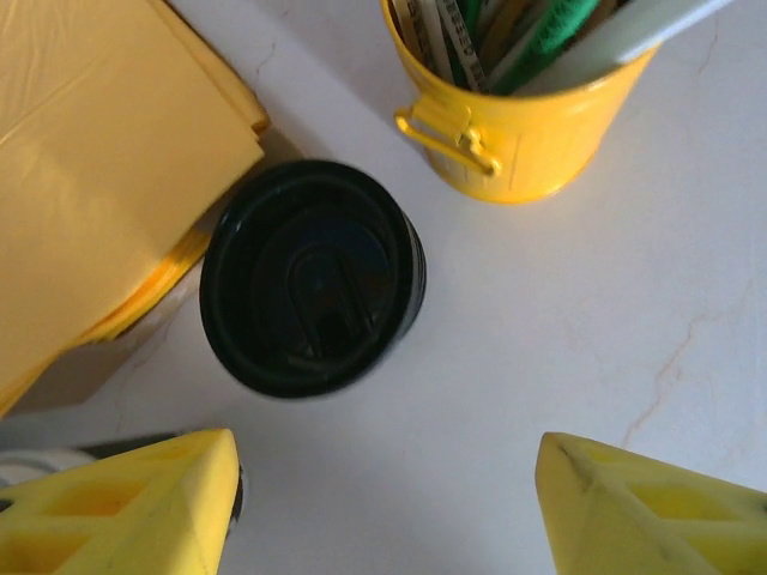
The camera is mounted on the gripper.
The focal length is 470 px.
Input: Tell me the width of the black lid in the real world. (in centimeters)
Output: ~9 centimeters
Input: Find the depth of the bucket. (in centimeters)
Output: ~15 centimeters
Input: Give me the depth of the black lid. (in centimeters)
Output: ~19 centimeters
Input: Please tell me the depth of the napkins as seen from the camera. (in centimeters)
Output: ~24 centimeters
